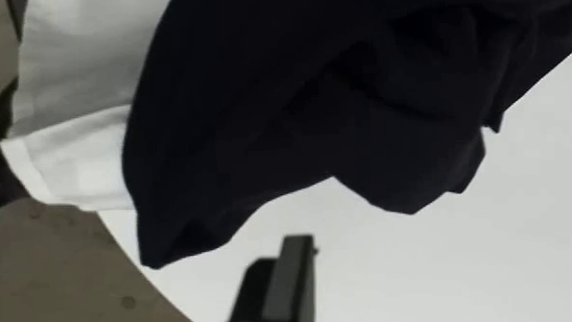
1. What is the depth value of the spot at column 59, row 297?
1737 mm.
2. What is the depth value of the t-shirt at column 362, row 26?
321 mm.
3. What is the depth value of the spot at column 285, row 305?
127 mm.
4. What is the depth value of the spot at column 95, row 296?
1730 mm.
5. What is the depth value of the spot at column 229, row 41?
331 mm.
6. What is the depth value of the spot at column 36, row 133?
355 mm.
